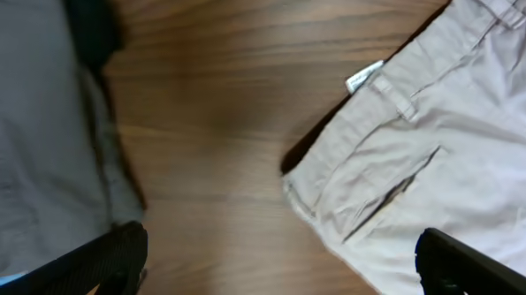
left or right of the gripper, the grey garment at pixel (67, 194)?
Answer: left
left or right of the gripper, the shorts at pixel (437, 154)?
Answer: right
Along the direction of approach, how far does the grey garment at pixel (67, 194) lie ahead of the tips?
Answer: 12.6 cm
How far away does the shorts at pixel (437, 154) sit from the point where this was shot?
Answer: 29.7 cm
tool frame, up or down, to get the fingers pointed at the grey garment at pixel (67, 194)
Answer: down
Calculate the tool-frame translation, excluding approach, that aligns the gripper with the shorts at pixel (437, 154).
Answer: right 15.9 cm, down 7.4 cm
